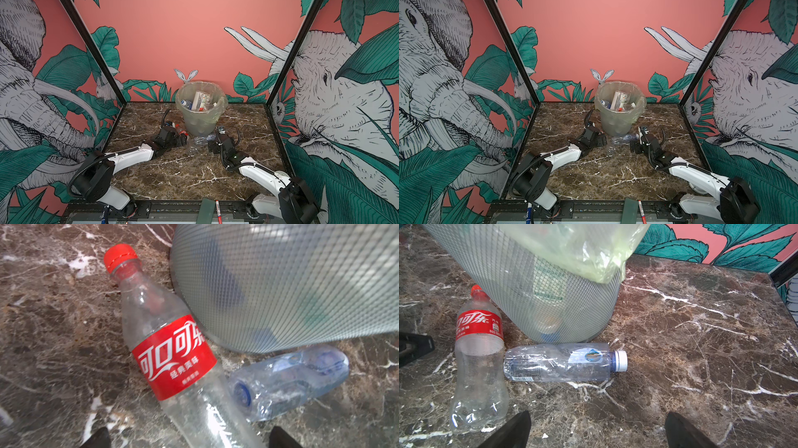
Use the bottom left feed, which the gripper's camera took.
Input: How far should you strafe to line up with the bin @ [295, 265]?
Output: right: 6.4 centimeters
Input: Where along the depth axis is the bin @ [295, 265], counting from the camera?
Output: 10.3 centimeters
